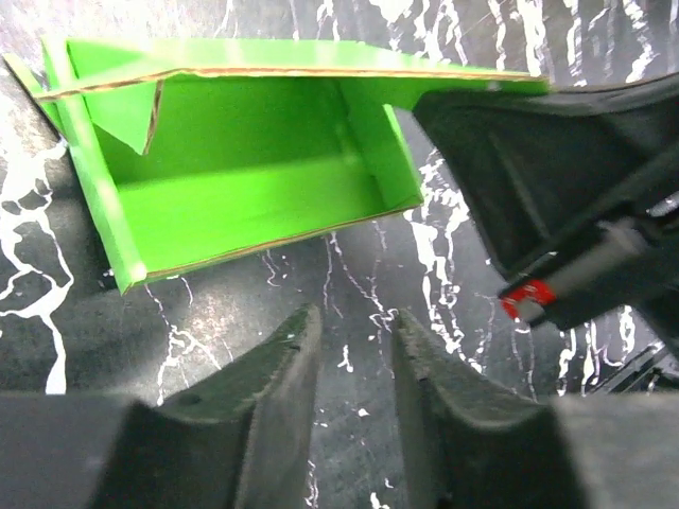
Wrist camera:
I need to know which of point (578, 243) and point (36, 176) is farther from the camera. Use a full sentence.
Of point (578, 243) and point (36, 176), the camera is farther from point (36, 176).
I need to know which of point (98, 176) and point (187, 224) is farther from the camera. Use a full sentence.
Of point (98, 176) and point (187, 224), the camera is farther from point (187, 224).
I need to know which of point (234, 190) and point (376, 257) is farther from the camera. Use a full sentence.
Of point (234, 190) and point (376, 257), the camera is farther from point (376, 257).
depth of point (14, 82)
(in cm) Use a full sentence.
Point (14, 82) lies at roughly 16.3 cm from the camera.
Point (187, 224) and point (14, 82): distance, in cm? Use a full sentence.
The distance separating point (187, 224) and point (14, 82) is roughly 7.4 cm.
Estimate the distance that separates point (98, 176) and point (376, 257). (in cm) Use a full sentence.
Measured in 3D, the distance from point (98, 176) to point (376, 257) is 15.1 cm.
What is the distance between point (234, 190) and point (36, 176), measured point to point, in cm? Use a full sentence.
Point (36, 176) lies at a distance from point (234, 190) of about 7.0 cm.
